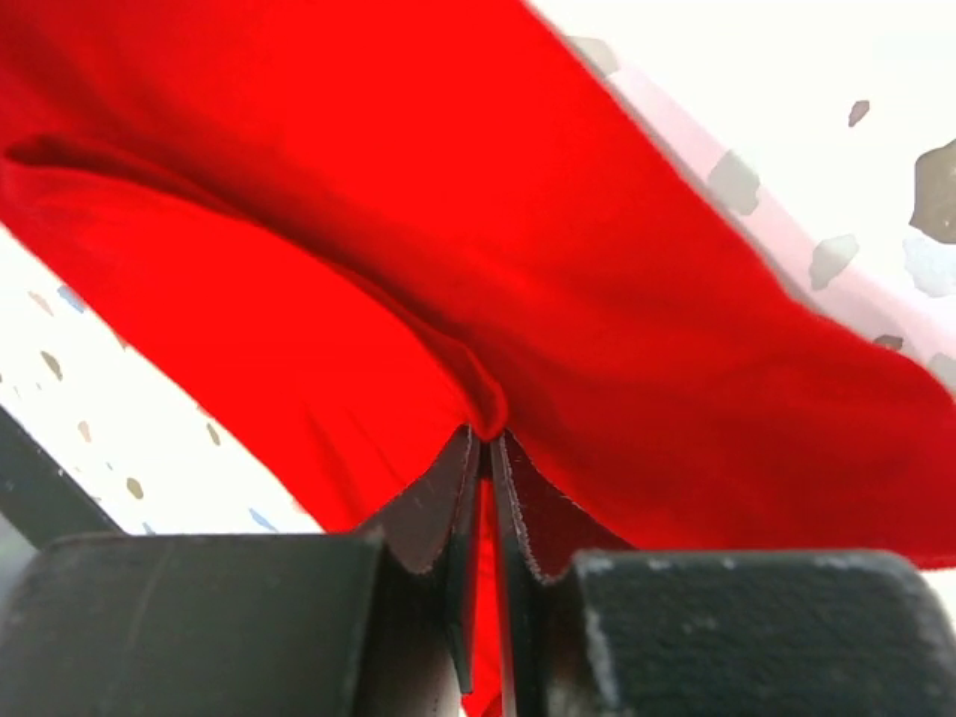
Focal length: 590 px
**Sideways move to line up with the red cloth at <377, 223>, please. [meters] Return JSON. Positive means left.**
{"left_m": 0.031}

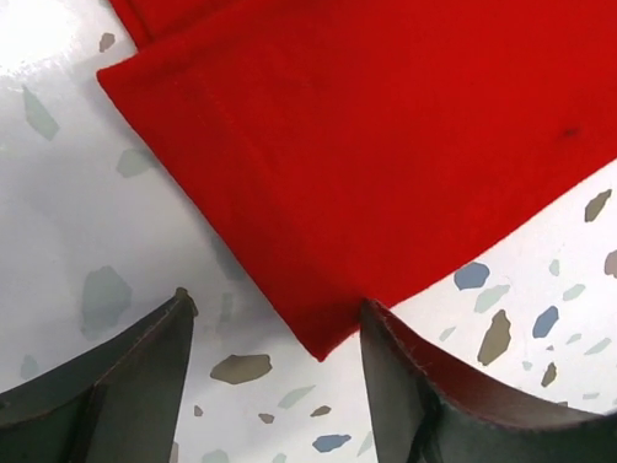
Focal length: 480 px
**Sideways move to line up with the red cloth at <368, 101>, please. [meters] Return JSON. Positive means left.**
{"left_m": -0.029}

